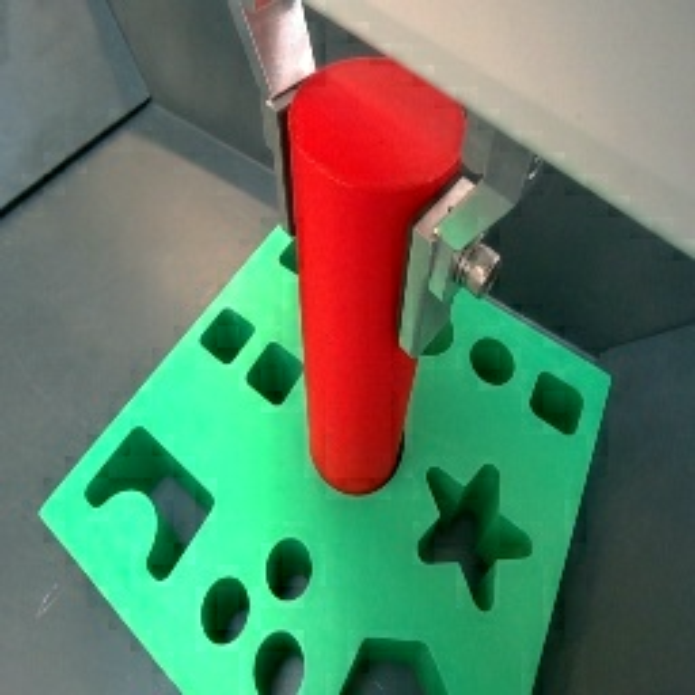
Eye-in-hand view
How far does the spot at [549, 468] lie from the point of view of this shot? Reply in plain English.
About 22.4 cm from the camera.
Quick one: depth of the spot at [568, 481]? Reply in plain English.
It's about 22.1 cm away.
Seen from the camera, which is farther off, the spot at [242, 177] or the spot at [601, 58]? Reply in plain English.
My answer is the spot at [242, 177].
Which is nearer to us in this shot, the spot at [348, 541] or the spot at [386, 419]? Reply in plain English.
the spot at [386, 419]
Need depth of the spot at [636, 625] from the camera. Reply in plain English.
The depth is 19.4 cm.
